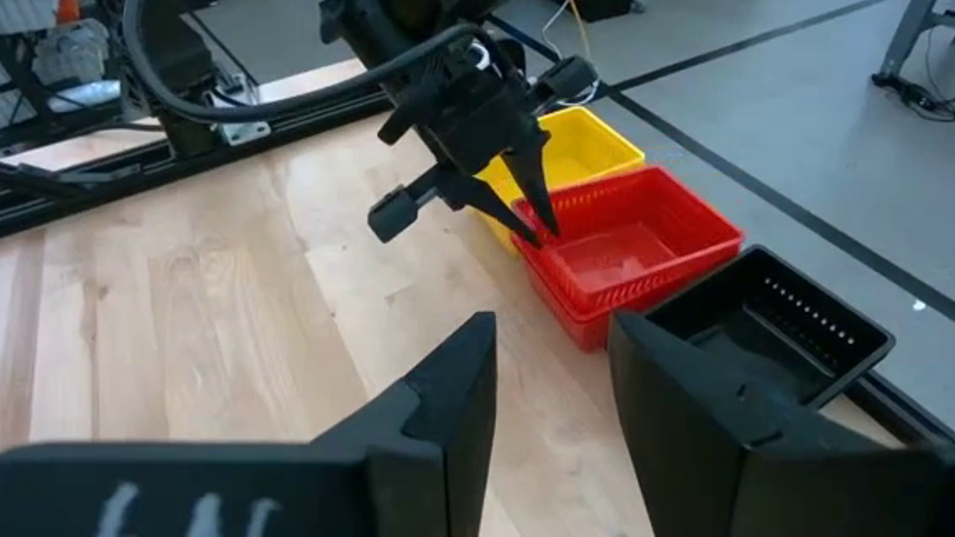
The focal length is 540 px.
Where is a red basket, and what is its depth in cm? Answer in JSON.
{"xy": [643, 239], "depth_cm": 50.4}
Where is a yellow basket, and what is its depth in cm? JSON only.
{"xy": [588, 152], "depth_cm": 54.9}
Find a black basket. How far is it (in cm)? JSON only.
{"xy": [755, 312], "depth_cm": 42.9}
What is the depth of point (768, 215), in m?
1.714
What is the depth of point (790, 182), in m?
1.825
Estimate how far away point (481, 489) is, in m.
0.085
